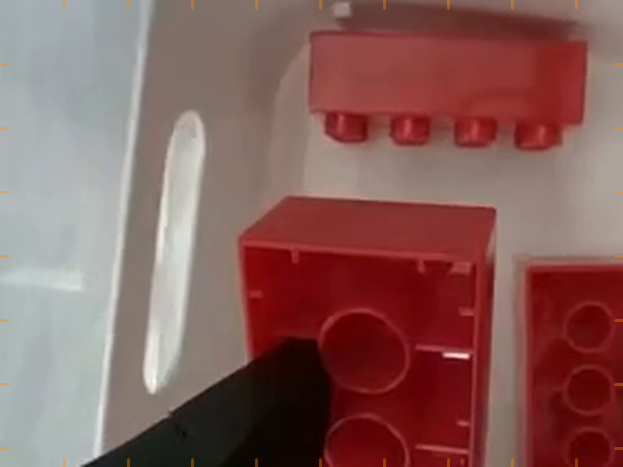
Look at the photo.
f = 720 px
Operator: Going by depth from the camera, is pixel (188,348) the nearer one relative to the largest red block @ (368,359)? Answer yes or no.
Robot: no
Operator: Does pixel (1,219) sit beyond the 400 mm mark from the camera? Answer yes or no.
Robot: no
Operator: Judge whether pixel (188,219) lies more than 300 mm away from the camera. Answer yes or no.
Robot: no
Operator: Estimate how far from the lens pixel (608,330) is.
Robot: roughly 175 mm
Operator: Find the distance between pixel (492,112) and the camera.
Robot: roughly 168 mm
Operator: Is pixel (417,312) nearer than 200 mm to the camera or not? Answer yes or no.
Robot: yes
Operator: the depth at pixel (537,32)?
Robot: roughly 172 mm
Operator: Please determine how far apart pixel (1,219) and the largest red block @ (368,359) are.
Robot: roughly 162 mm
